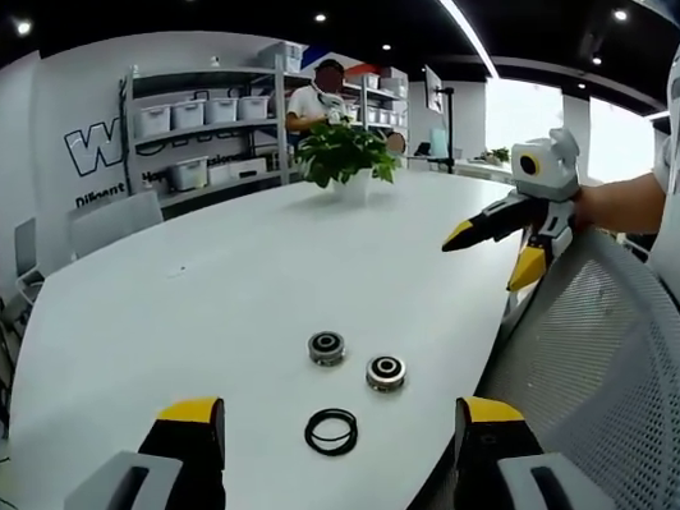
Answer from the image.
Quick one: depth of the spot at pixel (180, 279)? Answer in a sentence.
It's roughly 49.3 cm from the lens.
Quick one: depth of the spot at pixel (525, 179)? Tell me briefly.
Roughly 25.0 cm.
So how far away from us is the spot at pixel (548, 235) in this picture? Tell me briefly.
Roughly 20.2 cm from the viewpoint.
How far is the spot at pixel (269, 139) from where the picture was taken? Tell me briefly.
Estimated at 289.6 cm.
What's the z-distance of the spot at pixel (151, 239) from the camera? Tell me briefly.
About 76.6 cm from the camera.
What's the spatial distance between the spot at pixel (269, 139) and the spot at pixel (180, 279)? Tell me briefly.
Somewhere around 282.4 cm.
